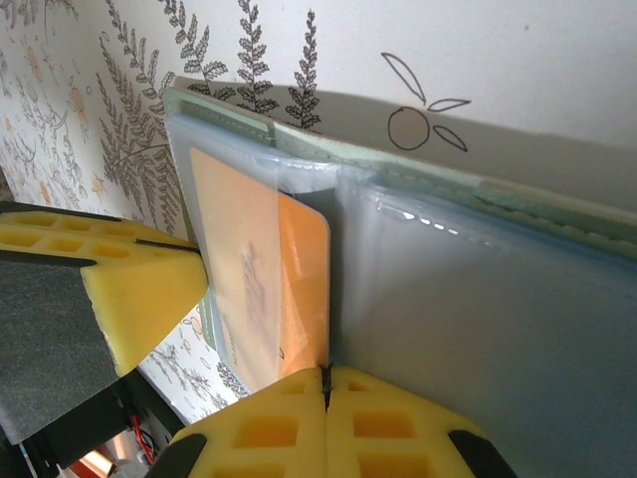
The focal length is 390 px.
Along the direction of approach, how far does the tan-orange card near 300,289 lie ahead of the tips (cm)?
0.8 cm.

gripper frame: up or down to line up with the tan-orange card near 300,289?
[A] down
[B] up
B

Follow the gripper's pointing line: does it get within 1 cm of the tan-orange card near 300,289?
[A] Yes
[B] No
B

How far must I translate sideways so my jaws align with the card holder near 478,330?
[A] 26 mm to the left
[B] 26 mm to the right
B

